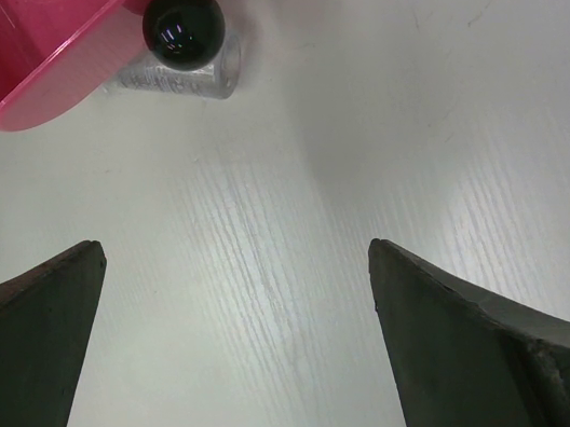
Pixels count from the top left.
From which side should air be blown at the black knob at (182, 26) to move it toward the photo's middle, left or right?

left

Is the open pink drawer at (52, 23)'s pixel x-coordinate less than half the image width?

yes

